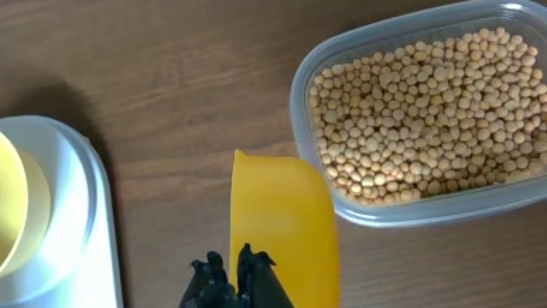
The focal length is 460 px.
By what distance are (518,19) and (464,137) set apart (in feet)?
0.246

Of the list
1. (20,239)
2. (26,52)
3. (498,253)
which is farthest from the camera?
(26,52)

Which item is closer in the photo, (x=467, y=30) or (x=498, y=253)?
(x=467, y=30)

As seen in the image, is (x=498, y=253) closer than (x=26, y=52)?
Yes

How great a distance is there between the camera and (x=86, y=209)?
0.321 metres

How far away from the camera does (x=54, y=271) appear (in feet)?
1.036

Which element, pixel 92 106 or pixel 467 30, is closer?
pixel 467 30

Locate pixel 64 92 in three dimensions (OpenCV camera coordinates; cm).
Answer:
(-18.3, -5.4, 38.0)

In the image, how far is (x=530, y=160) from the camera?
0.281 meters

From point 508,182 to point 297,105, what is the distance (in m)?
0.127

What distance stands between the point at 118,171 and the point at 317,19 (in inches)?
7.92

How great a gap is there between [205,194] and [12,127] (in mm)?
160

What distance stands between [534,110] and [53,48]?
1.221 feet

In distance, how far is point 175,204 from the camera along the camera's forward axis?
1.150 feet

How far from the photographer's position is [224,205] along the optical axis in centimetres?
34.6

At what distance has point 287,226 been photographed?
113 millimetres

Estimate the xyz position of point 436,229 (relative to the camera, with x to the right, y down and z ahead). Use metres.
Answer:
(0.109, 0.051, 0.327)

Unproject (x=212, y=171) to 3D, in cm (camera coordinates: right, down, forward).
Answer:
(-4.8, 1.3, 35.2)

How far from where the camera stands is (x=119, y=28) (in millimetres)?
385

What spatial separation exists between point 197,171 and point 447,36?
197 mm

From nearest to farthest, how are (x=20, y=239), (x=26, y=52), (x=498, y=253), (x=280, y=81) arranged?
(x=20, y=239), (x=498, y=253), (x=280, y=81), (x=26, y=52)

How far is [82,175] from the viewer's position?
0.324 metres

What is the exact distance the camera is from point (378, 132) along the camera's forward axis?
290 millimetres
